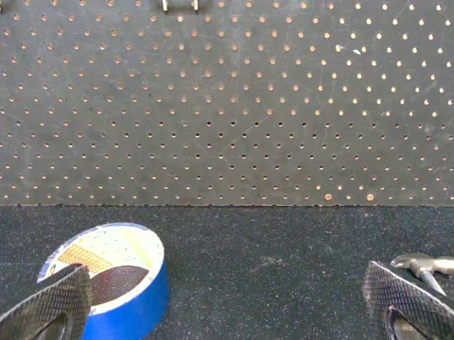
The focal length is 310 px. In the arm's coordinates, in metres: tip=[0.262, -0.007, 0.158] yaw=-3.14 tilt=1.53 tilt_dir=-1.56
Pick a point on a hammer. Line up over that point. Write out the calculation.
Hammer: pixel (422, 263)
Spot straight below the gripper: below the picture
Offset right in the picture ≈ 0.170 m
Offset up in the picture ≈ 0.127 m
Picture right, in the arm's axes = (cos(yaw), sin(yaw)) = (cos(-3.14), sin(-3.14)) = (-1.000, -0.002)
Picture up, in the arm's axes = (-sin(yaw), cos(yaw)) = (0.002, -1.000)
Move = offset right × picture right + offset up × picture up = 0.170 × (-1.000, -0.002) + 0.127 × (0.002, -1.000) = (-0.170, -0.127) m
New position = tip + move = (0.262, -0.007) + (-0.170, -0.127) = (0.092, -0.134) m
Length of the move = √((-0.170)² + (-0.127)²) = 0.212 m
Lined up already (within 0.02 m)? 0.212 ≥ 0.02, so no
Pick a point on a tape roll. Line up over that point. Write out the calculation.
Tape roll: pixel (119, 249)
Spot straight below the gripper: below the picture
Offset right in the picture ≈ -0.102 m
Offset up in the picture ≈ 0.135 m
Picture right, in the arm's axes = (cos(yaw), sin(yaw)) = (cos(-3.14), sin(-3.14)) = (-1.000, -0.002)
Picture up, in the arm's axes = (-sin(yaw), cos(yaw)) = (0.002, -1.000)
Move = offset right × picture right + offset up × picture up = -0.102 × (-1.000, -0.002) + 0.135 × (0.002, -1.000) = (0.102, -0.135) m
New position = tip + move = (0.262, -0.007) + (0.102, -0.135) = (0.364, -0.142) m
Length of the move = √(0.102² + (-0.135)²) = 0.169 m
Lined up already (within 0.02 m)? 0.169 ≥ 0.02, so no
